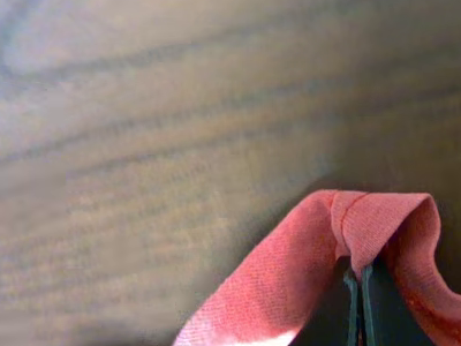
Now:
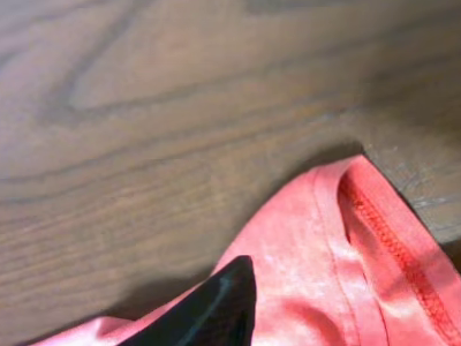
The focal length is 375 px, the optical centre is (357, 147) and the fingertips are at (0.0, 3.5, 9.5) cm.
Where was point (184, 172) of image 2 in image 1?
[171, 178]
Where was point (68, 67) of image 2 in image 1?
[5, 10]
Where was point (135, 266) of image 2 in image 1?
[94, 319]
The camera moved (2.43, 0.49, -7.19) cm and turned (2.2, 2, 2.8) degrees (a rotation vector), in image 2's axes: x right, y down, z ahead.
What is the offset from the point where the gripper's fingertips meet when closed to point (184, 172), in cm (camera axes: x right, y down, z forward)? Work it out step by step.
Match in image 1: (171, 178)
Lens distortion: small
Corrected for the turn = (171, 178) rotated by (-2.2, -2, -2.8) degrees = (156, 203)
Shift in y = 203 - 172 = 31 px
Pixels from centre = 203 - 147 = 56 px
Depth = (focal length * move down - pixels from centre * move ahead) / shift = (375 * 0.49 - 56 * (-7.19)) / 31 = (183.75 - (-402.64)) / 31 = 586.39 / 31 = 18.9 cm
Right of the camera = (x - centre x) * depth / focal length = (184 - 357) * 18.9 / 375 = -8.7 cm
Down from the camera = (y - centre y) * depth / focal length = (172 - 147) * 18.9 / 375 = 1.3 cm
From the fingertips = (right, down, depth) - fingertips = (-8.7, 1.3, 18.9) - (0.0, 3.5, 9.5) = (-8.7, -2.2, 9.4) cm
Between the fingers? no
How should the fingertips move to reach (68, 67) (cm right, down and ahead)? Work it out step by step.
Match in image 1: (5, 10)
Lens distortion: small
Corrected for the turn = (5, 10) rotated by (-2.2, -2, -2.8) degrees = (-22, 40)
Shift in x = -22 - 68 = -90 px
Pixels from centre = -22 - 357 = -379 px
Depth = (focal length * move right - pixels from centre * move ahead) / shift = (375 * 2.43 - (-379) * (-7.19)) / (-90) = (911.25 - 2725.01) / (-90) = -1813.76 / (-90) = 20.2 cm
Right of the camera ~ -15.8 cm
Down from the camera ~ -4.4 cm
From the fingertips = (right, down, depth) - fingertips = (-15.8, -4.4, 20.2) - (0.0, 3.5, 9.5) = (-15.8, -7.9, 10.7) cm
Between the fingers? no
